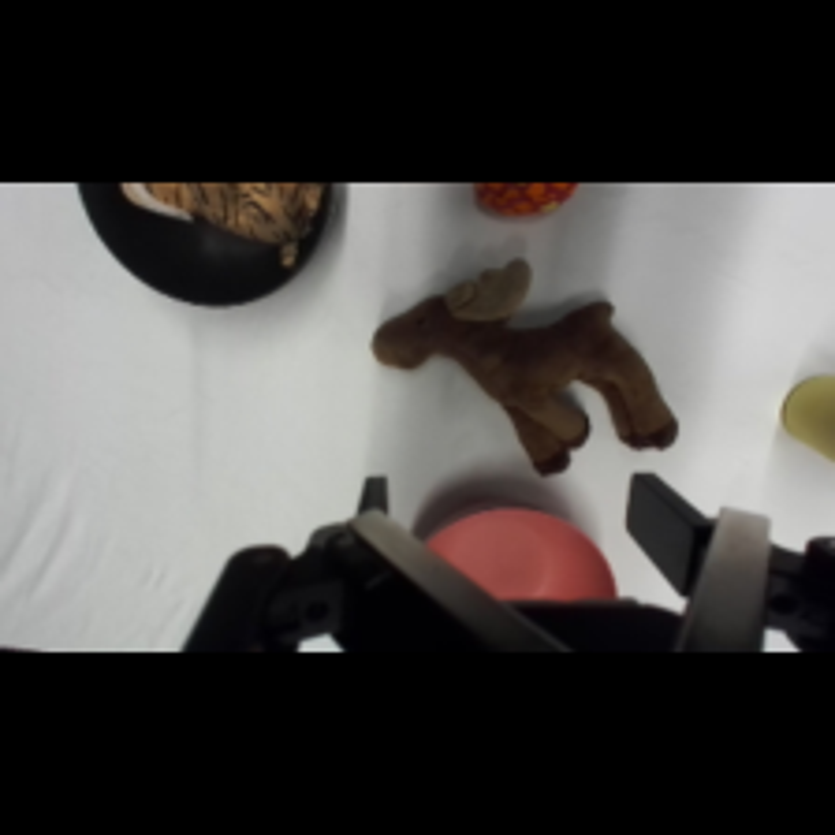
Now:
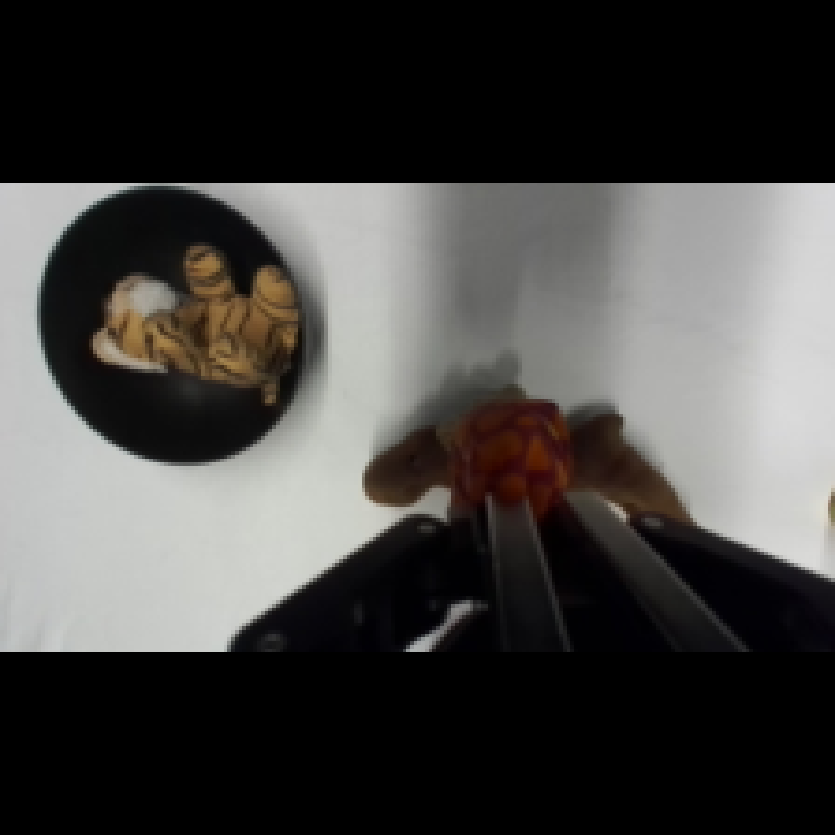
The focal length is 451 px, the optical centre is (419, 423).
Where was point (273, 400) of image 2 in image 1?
[291, 262]
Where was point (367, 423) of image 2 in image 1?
[377, 295]
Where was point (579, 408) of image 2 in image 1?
[575, 295]
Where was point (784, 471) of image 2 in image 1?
[747, 371]
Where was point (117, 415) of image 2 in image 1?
[142, 255]
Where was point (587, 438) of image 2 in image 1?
[579, 318]
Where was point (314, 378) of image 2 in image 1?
[331, 247]
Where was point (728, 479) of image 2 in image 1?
[698, 375]
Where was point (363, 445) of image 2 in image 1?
[371, 315]
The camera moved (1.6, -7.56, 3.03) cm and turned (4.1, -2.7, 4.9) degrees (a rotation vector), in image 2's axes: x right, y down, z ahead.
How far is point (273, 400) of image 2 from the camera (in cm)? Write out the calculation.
Same point in image 1: (291, 262)
Lens distortion: small
With the camera's turn undone = (291, 262) rotated by (-4.1, 2.7, -4.9) degrees = (305, 309)
Shift in y = 309 - 400 = -91 px
Pixels from centre = 309 - 423 = -114 px
Depth = (focal length · move down - pixels from centre · move ahead) / shift = (451 · (-7.56) - (-114) · 3.03) / (-91) = (-3409.56 - (-345.42)) / (-91) = -3064.14 / (-91) = 33.7 cm
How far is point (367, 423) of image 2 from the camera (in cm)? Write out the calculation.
Same point in image 1: (377, 295)
Lens distortion: small
With the camera's turn undone = (377, 295) rotated by (-4.1, 2.7, -4.9) degrees = (390, 333)
Shift in y = 333 - 423 = -90 px
Pixels from centre = 333 - 423 = -90 px
Depth = (focal length · move down - pixels from centre · move ahead) / shift = (451 · (-7.56) - (-90) · 3.03) / (-90) = (-3409.56 - (-272.7)) / (-90) = -3136.86 / (-90) = 34.9 cm
